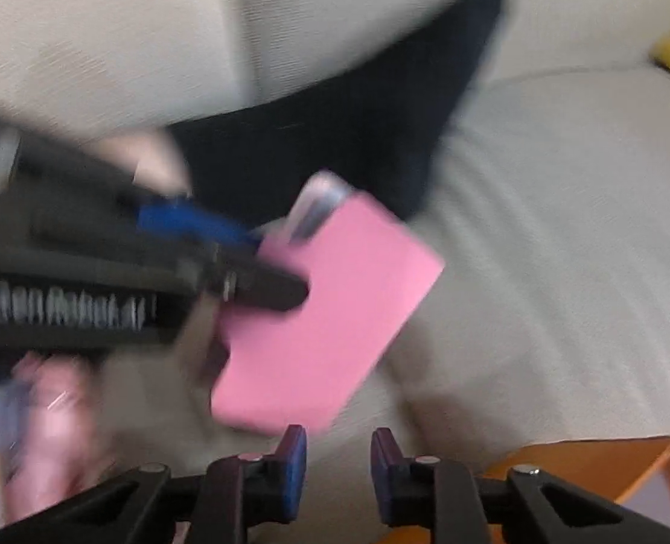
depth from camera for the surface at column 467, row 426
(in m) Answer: 0.227 meters
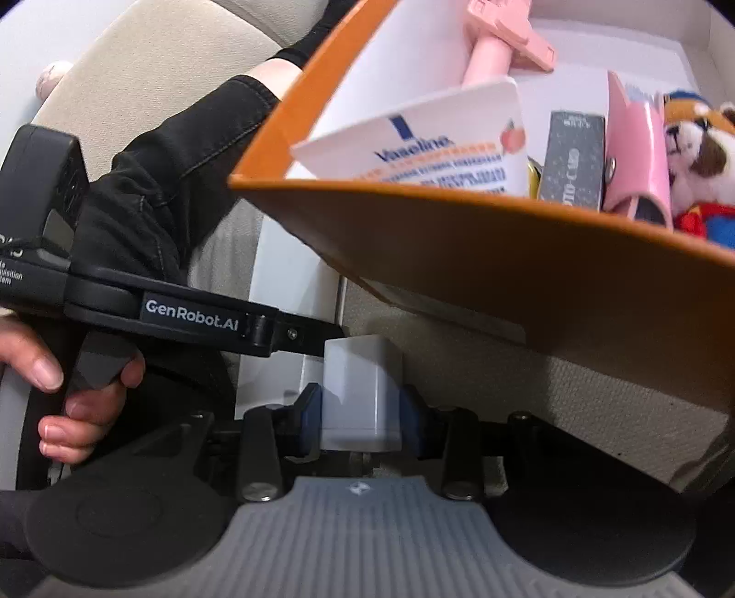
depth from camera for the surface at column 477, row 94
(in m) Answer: 0.067 meters
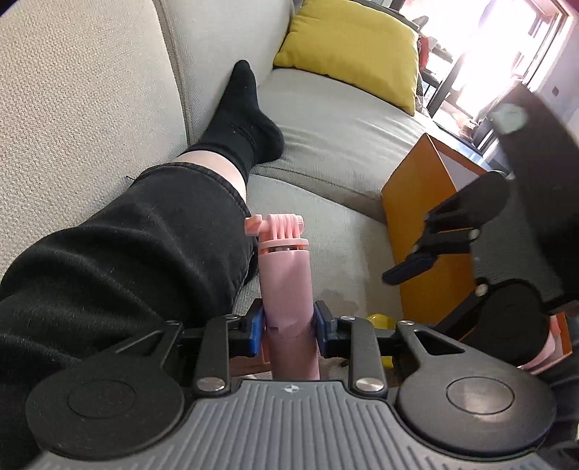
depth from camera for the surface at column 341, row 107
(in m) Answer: 0.511 meters
